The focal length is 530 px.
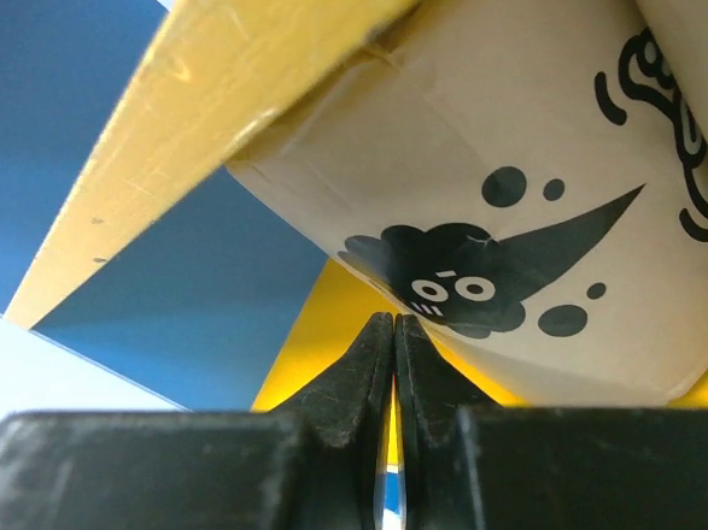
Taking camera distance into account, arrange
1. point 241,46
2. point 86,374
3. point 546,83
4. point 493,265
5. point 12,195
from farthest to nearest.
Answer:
point 86,374 → point 12,195 → point 493,265 → point 546,83 → point 241,46

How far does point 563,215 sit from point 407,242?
1.13 inches

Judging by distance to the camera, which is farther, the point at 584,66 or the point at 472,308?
the point at 472,308

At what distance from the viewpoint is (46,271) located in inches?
5.75

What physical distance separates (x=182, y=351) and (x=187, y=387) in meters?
0.021

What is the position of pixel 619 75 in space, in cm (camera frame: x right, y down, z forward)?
(4.3, -3.1, 8.0)

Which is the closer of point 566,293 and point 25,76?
point 566,293

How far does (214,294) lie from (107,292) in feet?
0.187

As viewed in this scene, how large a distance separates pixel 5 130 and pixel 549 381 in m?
0.286

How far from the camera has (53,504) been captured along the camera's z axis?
0.104ft

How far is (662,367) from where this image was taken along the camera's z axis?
115mm

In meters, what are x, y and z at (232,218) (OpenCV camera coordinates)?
(-0.074, -0.029, 0.332)

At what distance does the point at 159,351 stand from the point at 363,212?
0.779 ft

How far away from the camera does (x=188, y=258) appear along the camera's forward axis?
314 mm

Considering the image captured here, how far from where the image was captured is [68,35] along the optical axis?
30.2cm

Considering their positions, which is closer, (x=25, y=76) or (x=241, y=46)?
(x=241, y=46)

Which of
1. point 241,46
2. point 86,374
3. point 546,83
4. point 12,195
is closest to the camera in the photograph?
point 241,46

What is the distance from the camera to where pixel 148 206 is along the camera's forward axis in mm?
80

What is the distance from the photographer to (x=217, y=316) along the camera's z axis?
0.319 m

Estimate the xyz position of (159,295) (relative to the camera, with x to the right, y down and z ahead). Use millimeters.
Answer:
(-107, 17, 302)

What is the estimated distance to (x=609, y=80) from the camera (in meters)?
0.079

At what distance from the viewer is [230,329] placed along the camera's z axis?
0.324m

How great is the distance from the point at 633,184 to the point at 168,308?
0.267 m
